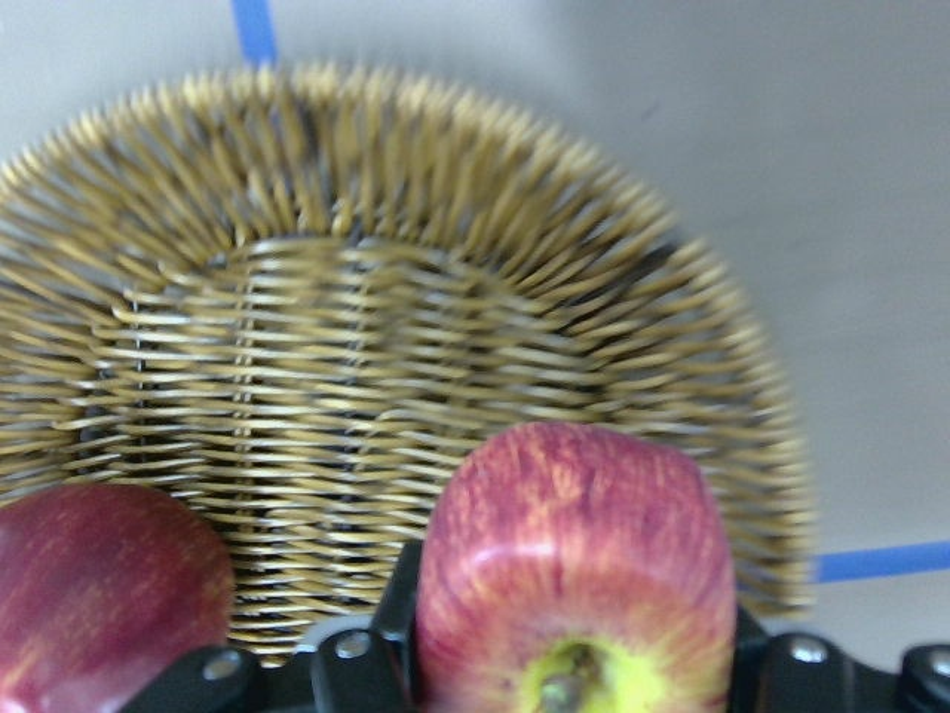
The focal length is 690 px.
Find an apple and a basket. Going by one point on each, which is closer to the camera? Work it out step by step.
Apple: pixel (579, 571), depth ≈ 10.7 cm
Basket: pixel (373, 342), depth ≈ 20.2 cm
Compare the depths: 10.7 < 20.2
Answer: apple
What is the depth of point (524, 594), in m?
0.109
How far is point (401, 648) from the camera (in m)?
0.112
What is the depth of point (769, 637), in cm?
11.2
